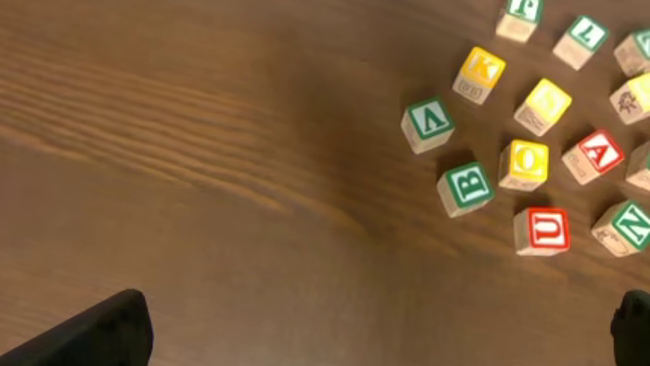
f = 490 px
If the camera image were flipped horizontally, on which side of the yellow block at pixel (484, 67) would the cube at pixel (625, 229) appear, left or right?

left

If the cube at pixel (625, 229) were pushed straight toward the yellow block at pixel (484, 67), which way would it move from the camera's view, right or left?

left

